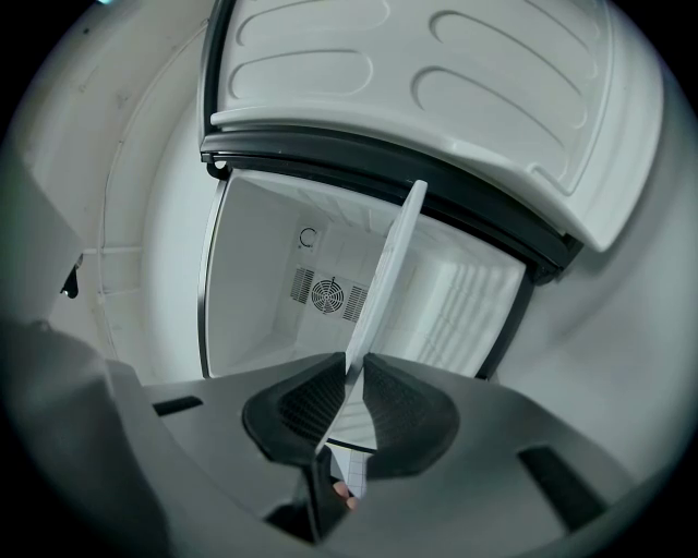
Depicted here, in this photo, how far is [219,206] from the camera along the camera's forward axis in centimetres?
19.1

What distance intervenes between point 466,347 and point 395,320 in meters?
0.198

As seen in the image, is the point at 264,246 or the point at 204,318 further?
the point at 264,246

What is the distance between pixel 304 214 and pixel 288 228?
5.1 cm

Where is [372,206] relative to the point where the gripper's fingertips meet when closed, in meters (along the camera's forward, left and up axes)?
(0.063, -0.029, 0.125)

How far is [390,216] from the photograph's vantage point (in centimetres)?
18.0

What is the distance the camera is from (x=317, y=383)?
0.261ft

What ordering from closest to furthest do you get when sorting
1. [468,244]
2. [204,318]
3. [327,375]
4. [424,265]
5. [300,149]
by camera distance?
[327,375] < [300,149] < [468,244] < [204,318] < [424,265]

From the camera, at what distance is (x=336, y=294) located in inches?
15.89

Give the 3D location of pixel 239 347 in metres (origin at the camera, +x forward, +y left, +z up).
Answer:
(0.310, 0.252, -0.165)

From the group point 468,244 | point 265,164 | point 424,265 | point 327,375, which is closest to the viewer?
point 327,375

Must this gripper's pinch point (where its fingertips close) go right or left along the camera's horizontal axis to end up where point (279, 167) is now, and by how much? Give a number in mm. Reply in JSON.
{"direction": "left", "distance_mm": 68}

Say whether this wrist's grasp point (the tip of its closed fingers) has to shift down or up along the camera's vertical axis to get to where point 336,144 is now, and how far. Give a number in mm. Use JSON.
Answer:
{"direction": "up", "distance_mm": 153}

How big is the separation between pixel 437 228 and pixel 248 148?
0.211m

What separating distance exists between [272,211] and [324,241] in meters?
0.139

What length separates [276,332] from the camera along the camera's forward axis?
43.5 centimetres

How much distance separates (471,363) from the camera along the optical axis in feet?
0.598

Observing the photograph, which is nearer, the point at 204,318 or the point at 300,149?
the point at 300,149

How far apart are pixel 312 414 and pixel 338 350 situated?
372 mm

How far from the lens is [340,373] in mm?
101

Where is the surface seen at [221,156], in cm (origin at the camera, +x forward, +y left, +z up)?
(13.8, 15.1, 13.7)

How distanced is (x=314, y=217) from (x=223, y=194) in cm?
21.2

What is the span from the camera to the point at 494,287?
18.3 cm

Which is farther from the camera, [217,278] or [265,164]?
[217,278]

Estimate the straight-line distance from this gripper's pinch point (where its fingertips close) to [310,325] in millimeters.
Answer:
343

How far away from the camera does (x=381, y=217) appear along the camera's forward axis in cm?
19.7

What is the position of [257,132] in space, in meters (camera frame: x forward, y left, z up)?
(0.112, 0.086, 0.130)
